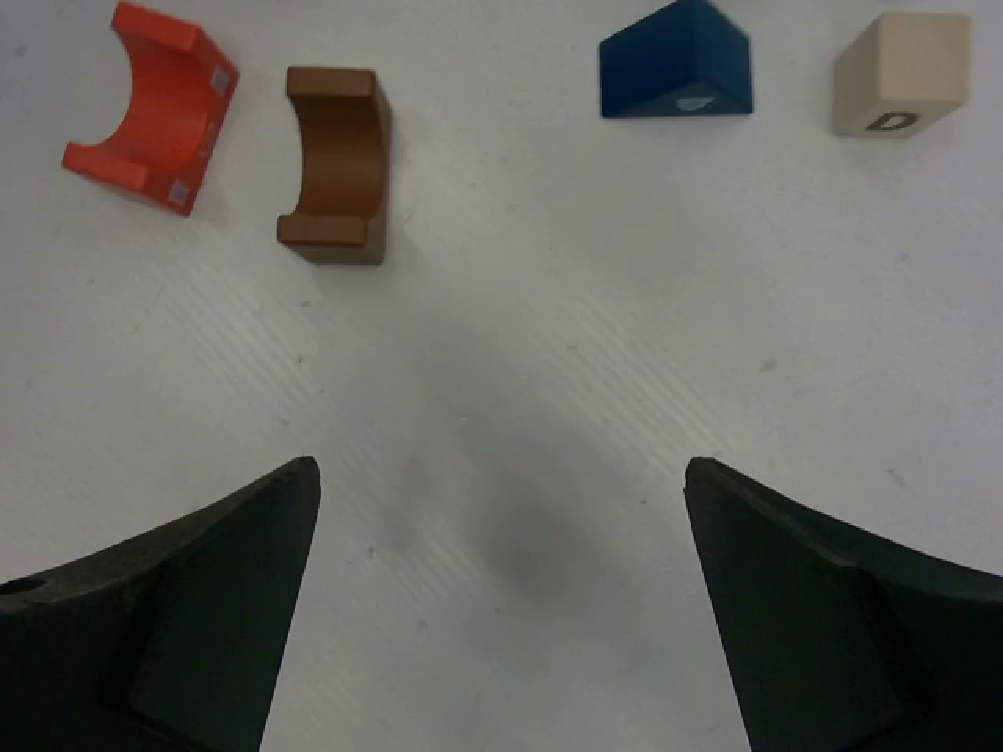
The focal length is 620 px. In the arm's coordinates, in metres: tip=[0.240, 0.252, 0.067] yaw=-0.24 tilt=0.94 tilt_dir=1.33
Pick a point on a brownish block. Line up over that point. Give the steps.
Brownish block: at (336, 226)
Going straight down, the gripper lands at: (512, 447)
Offset right in the picture ≈ -0.057 m
Offset up in the picture ≈ 0.074 m
Picture right, in the arm's axes = (cos(yaw), sin(yaw)) = (cos(-0.24), sin(-0.24)) = (0.971, -0.238)
Picture up, in the arm's axes = (-sin(yaw), cos(yaw)) = (0.238, 0.971)
Move = offset right × picture right + offset up × picture up = -0.057 × (0.971, -0.238) + 0.074 × (0.238, 0.971) = (-0.038, 0.085) m
New position = tip + move = (0.240, 0.252) + (-0.038, 0.085) = (0.202, 0.337) m
Distance to move = √((-0.038)² + 0.085²) = 0.093 m
Lined up before the move (within 0.02 m)? 0.093 ≥ 0.02, so no
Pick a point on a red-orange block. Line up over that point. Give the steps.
Red-orange block: at (159, 152)
Going straight down, the gripper lands at: (512, 447)
Offset right in the picture ≈ -0.125 m
Offset up in the picture ≈ 0.105 m
Picture right, in the arm's axes = (cos(yaw), sin(yaw)) = (cos(-0.24), sin(-0.24)) = (0.971, -0.238)
Picture up, in the arm's axes = (-sin(yaw), cos(yaw)) = (0.238, 0.971)
Move = offset right × picture right + offset up × picture up = -0.125 × (0.971, -0.238) + 0.105 × (0.238, 0.971) = (-0.096, 0.132) m
New position = tip + move = (0.240, 0.252) + (-0.096, 0.132) = (0.144, 0.384) m
Distance to move = √((-0.096)² + 0.132²) = 0.163 m
Lined up before the move (within 0.02 m)? 0.163 ≥ 0.02, so no
